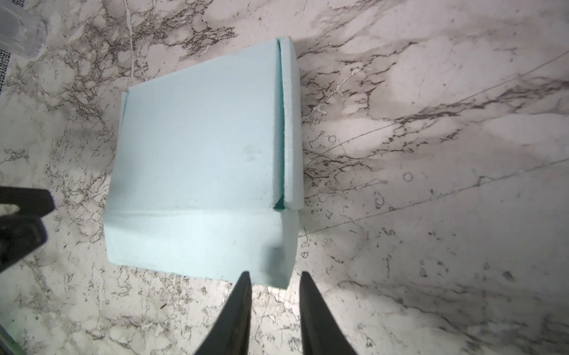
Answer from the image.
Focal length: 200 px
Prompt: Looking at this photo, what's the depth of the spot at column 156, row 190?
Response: 0.138 m

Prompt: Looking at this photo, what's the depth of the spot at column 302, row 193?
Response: 0.131 m

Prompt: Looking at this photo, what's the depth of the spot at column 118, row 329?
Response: 0.202 m

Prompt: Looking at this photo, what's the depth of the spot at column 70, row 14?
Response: 0.326 m

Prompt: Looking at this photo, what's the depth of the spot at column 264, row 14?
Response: 0.183 m

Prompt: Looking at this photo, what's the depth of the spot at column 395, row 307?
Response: 0.121 m

